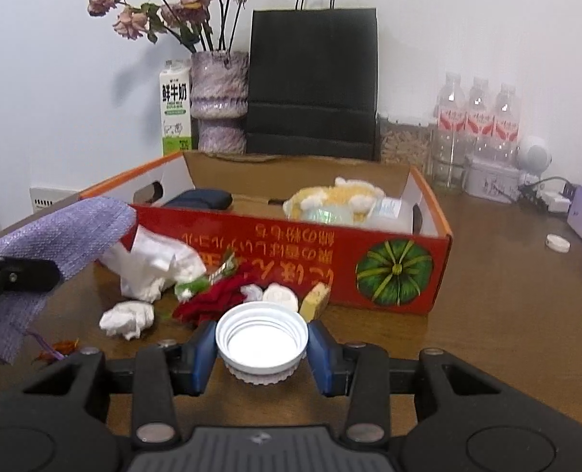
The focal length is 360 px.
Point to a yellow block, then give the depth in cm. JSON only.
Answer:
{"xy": [315, 298], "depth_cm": 25.6}

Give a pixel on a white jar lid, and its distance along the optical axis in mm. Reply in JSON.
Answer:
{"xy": [262, 341], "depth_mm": 134}

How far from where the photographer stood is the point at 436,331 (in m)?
0.260

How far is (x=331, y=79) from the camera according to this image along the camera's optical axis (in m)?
0.632

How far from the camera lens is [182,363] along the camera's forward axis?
95 millimetres

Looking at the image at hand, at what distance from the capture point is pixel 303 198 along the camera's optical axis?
37.7 centimetres

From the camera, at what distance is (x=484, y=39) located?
59.6 centimetres

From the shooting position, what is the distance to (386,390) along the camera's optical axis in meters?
0.073

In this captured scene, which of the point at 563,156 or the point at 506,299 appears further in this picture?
the point at 563,156

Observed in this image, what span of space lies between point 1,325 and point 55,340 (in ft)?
0.326

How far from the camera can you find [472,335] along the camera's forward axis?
254 mm

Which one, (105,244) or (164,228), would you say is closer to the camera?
(105,244)

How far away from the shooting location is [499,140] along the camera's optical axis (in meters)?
0.629

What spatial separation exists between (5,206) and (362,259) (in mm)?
1704

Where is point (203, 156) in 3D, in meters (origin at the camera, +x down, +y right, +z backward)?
(-0.116, -0.126, -0.500)

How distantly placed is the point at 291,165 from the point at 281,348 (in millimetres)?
377

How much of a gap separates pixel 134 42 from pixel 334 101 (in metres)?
0.607

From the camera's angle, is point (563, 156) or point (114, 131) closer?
point (563, 156)

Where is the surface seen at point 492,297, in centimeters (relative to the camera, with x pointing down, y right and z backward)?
(5.8, 19.6, -30.2)

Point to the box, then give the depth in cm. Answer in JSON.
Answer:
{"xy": [310, 253], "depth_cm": 27.1}
